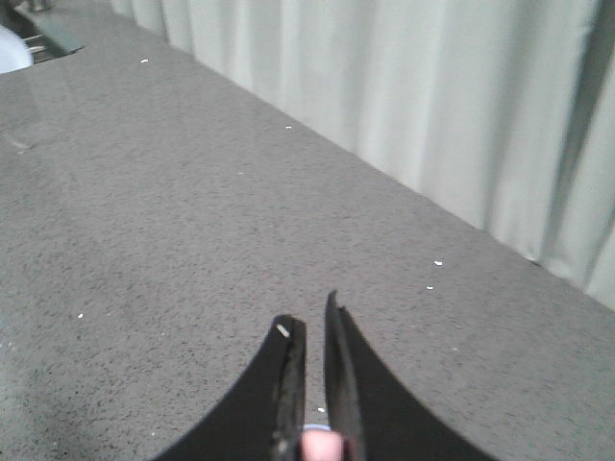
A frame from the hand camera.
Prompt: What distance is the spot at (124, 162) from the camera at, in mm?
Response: about 779 mm

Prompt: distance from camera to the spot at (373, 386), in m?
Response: about 0.080 m

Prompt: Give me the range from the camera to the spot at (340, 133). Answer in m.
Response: about 0.826 m

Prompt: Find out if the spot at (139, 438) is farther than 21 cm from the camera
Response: yes

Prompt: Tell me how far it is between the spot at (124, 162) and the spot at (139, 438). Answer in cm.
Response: about 46.0 cm

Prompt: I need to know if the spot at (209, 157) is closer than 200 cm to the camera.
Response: yes

